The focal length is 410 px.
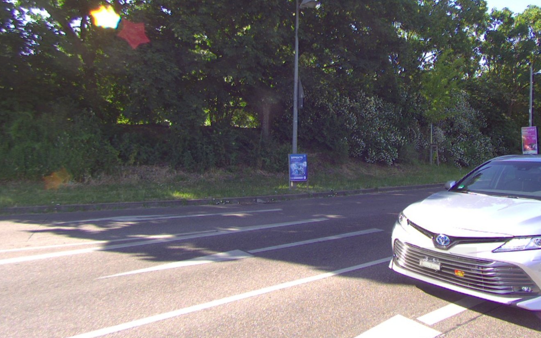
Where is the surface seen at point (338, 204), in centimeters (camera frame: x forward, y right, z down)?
(1084, 183, 93)

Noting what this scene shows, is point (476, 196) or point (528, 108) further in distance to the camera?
point (528, 108)

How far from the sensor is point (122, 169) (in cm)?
1351

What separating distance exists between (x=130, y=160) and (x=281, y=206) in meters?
6.13

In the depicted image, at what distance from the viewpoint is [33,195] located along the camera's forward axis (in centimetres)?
1072

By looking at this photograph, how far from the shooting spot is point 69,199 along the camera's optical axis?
10596mm

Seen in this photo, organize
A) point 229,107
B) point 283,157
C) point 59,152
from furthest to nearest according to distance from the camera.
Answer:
point 229,107 > point 283,157 > point 59,152

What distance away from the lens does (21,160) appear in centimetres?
1200

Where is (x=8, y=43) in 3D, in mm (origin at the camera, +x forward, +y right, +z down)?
(13958, -8607, -4018)

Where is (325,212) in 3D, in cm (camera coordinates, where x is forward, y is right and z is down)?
(958, 130, 99)

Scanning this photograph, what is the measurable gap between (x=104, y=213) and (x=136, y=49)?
4.93 metres

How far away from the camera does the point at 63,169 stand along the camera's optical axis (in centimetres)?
1237

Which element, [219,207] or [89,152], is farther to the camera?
[89,152]

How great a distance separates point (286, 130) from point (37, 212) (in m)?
11.1

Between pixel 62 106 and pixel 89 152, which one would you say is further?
pixel 62 106

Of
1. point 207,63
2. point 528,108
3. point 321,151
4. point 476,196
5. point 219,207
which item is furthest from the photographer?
point 528,108

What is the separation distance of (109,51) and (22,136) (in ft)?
12.6

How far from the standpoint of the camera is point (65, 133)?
43.2 ft

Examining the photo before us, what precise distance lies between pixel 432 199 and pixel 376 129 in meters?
16.8

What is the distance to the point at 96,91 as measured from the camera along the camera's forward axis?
18.7 metres

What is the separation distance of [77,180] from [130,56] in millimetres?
3893

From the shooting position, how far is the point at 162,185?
1295cm

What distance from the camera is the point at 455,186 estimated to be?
533 cm
